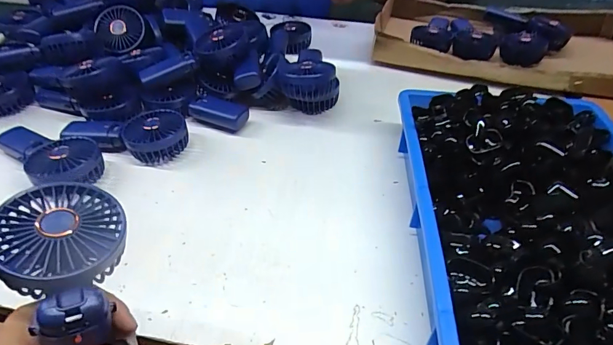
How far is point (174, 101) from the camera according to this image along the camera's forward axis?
650 millimetres

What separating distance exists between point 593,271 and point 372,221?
236 millimetres

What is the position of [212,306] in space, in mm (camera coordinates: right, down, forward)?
(-96, 137, 411)

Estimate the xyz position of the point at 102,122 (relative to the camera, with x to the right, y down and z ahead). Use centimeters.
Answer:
(-30.4, -7.4, 60.4)

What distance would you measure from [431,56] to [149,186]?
587 millimetres

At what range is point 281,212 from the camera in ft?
1.71

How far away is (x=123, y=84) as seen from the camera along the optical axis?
65.0cm

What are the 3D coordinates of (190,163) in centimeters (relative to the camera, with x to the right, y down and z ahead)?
(-16.9, -1.3, 58.9)

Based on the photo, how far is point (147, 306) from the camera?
409mm

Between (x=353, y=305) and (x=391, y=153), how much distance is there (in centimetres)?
26.6

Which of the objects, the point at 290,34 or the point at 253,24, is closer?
the point at 253,24

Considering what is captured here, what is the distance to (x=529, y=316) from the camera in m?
0.33

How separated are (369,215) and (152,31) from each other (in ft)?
1.87

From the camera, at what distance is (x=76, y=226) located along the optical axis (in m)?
0.29

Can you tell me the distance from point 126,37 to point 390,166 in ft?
1.76

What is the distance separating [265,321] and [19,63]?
62.7cm

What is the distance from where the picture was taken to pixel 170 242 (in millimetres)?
472

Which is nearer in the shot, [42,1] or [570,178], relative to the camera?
[570,178]

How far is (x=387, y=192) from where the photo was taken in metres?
0.55

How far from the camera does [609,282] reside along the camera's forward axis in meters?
0.33

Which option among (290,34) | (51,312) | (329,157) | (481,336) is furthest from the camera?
(290,34)

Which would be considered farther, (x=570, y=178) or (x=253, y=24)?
(x=253, y=24)

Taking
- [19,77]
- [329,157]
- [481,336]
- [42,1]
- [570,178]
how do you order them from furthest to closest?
1. [42,1]
2. [19,77]
3. [329,157]
4. [570,178]
5. [481,336]
